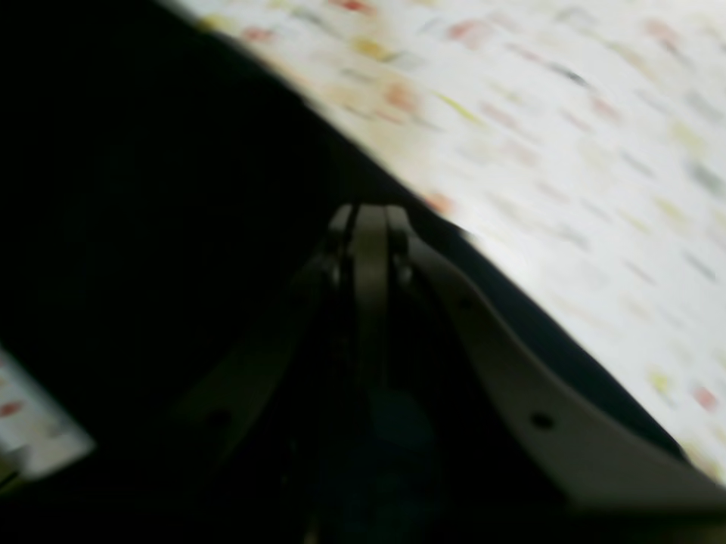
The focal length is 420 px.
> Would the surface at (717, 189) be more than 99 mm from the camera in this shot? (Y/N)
Y.
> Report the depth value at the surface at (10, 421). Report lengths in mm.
Approx. 228 mm.
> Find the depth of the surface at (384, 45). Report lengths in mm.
Approx. 240 mm.
